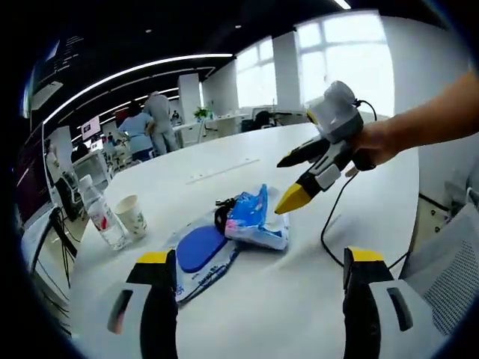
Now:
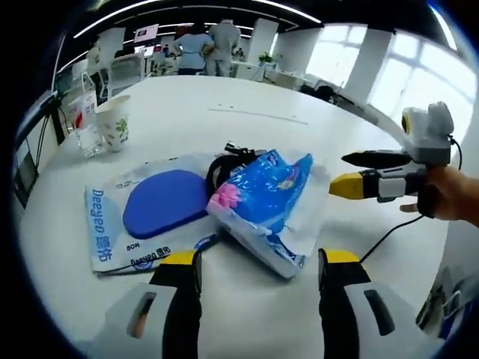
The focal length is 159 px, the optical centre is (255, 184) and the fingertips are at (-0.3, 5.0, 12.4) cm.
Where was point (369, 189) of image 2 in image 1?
[312, 189]
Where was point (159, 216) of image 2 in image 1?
[202, 254]
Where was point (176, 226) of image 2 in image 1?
[214, 254]
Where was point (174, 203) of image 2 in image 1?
[206, 244]
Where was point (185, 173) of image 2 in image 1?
[202, 227]
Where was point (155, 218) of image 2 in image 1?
[200, 255]
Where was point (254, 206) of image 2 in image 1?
[246, 223]
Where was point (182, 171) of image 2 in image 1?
[199, 228]
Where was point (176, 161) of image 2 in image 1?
[192, 225]
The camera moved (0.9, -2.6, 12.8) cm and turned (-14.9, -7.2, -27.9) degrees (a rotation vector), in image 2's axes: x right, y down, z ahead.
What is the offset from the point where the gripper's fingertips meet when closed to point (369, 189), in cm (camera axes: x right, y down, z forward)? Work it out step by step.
Same point in image 1: (312, 189)
Lens distortion: too large to triangulate
Estimated depth ≈ 13.2 cm
Right of the camera ≈ 11.6 cm
Down from the camera ≈ 0.5 cm
Offset = (right, down, depth) - fingertips = (11.6, 0.5, 13.2) - (-0.3, 5.0, 12.4) = (11.9, -4.5, 0.8) cm
Between the fingers? no
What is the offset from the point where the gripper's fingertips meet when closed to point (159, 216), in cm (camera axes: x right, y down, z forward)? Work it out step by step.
Same point in image 1: (202, 254)
Lens distortion: noticeable, but triangulation still works here
Corrected for the turn = (202, 254) rotated by (14.9, 7.2, 27.9) degrees = (211, 184)
Disparity in x = 211 - 159 = 52 px
Pixels from centre = 211 - 255 = -44 px
Depth = (focal length × move right - pixels from centre × move ahead) / disparity = (159 × 0.9 - (-44) × 12.8) / 52 = (143.1 - (-563.2)) / 52 = 706.3 / 52 = 13.6 cm
Right of the camera ≈ -9.5 cm
Down from the camera ≈ 3.2 cm
Offset = (right, down, depth) - fingertips = (-9.5, 3.2, 13.6) - (-0.3, 5.0, 12.4) = (-9.2, -1.8, 1.2) cm
Between the fingers? no
